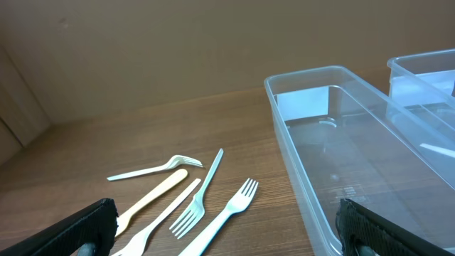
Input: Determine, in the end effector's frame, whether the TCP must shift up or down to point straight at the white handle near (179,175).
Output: down
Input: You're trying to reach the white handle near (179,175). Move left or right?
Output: left
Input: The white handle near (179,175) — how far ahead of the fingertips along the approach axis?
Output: ~22.7 centimeters
